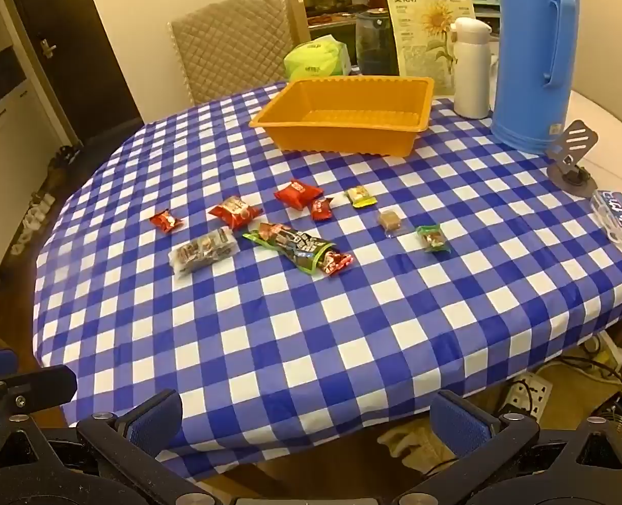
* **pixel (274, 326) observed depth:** 382 mm
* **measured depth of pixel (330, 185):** 532 mm
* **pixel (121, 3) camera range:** 1180 mm
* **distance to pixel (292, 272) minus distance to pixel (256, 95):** -407 mm
